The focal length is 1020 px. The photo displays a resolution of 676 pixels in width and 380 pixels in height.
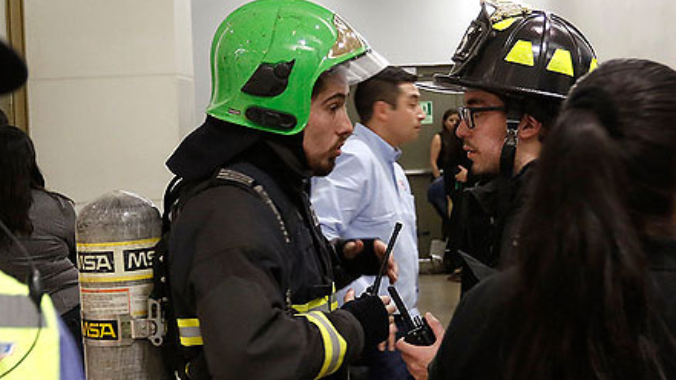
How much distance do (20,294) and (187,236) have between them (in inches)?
31.4

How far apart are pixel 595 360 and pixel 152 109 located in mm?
7579

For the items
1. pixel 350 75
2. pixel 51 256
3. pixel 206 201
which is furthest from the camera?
pixel 51 256

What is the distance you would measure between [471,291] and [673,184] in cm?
30

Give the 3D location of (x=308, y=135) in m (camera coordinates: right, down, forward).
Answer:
(-0.07, -0.12, 2.28)

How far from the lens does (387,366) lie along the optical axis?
2.76 m

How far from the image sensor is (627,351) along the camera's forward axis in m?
1.20

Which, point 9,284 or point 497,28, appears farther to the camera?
point 497,28

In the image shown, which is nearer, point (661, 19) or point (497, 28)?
point (497, 28)

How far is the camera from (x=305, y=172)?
2262 mm

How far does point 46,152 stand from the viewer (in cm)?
849

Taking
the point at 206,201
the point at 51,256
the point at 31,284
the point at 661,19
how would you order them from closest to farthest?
1. the point at 31,284
2. the point at 206,201
3. the point at 51,256
4. the point at 661,19

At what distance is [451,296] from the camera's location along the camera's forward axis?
413 inches

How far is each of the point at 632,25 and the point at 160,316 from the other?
202 inches

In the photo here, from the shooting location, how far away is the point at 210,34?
12.2 m

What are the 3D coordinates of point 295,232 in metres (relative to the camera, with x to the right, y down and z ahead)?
(-0.09, 0.09, 2.15)

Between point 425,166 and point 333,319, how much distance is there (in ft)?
37.3

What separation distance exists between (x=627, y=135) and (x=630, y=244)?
155 mm

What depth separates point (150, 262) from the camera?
2254mm

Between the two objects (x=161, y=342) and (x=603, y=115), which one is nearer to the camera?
(x=603, y=115)

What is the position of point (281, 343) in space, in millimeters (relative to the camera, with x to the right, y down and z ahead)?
(-107, 289, 1908)

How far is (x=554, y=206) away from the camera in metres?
1.24

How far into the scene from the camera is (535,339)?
4.04 feet
